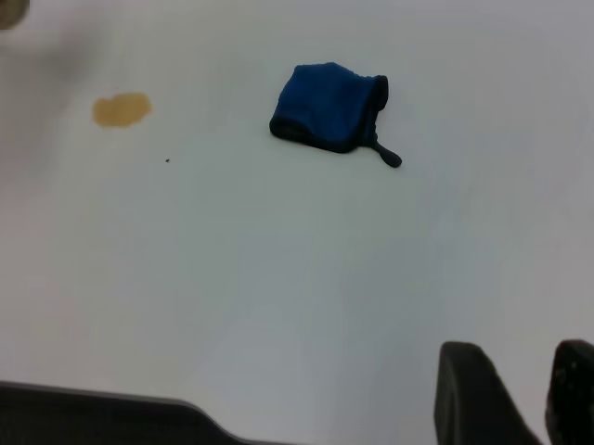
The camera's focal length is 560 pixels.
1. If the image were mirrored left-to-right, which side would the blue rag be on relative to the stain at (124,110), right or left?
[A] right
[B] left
B
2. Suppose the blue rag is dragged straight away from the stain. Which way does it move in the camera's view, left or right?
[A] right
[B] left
A
